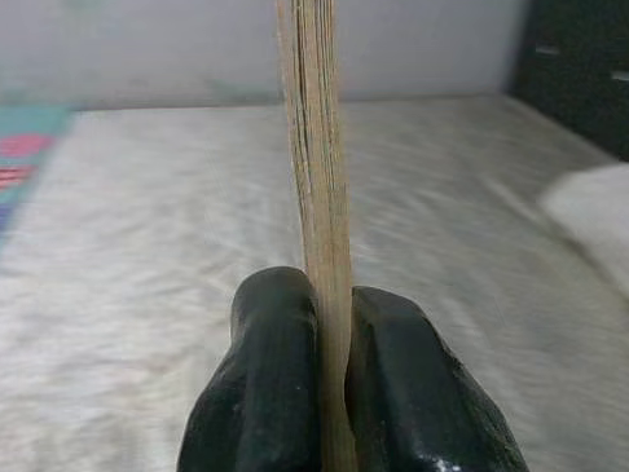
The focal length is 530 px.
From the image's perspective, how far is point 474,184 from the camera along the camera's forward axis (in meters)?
1.064

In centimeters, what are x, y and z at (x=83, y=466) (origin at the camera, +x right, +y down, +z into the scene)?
(-22.8, 22.7, 49.7)

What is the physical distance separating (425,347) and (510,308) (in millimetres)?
719

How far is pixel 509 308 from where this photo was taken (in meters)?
0.738

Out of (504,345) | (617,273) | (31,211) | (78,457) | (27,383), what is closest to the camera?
(78,457)

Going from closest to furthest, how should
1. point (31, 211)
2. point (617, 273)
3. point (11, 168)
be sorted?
point (617, 273) → point (31, 211) → point (11, 168)

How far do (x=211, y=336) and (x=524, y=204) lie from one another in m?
0.656

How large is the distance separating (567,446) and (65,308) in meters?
0.631

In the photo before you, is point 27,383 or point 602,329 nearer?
point 27,383

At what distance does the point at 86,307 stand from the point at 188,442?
2.307 ft

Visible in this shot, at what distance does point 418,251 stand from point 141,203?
0.493 meters

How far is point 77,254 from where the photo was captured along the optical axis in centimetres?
80.5

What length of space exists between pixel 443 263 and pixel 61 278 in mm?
574

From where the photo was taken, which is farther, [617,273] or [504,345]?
[617,273]

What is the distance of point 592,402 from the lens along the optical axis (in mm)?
597

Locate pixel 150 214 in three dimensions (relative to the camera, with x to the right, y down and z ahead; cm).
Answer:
(-28.6, -3.8, 91.0)

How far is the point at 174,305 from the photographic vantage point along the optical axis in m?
0.708

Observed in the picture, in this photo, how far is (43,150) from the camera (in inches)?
43.89

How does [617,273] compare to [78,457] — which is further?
[617,273]

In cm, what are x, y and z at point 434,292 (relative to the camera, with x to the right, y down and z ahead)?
(17.0, 8.2, 75.7)

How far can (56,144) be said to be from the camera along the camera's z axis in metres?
1.149

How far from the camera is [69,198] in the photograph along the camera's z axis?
37.36 inches

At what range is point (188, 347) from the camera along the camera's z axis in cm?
64.1
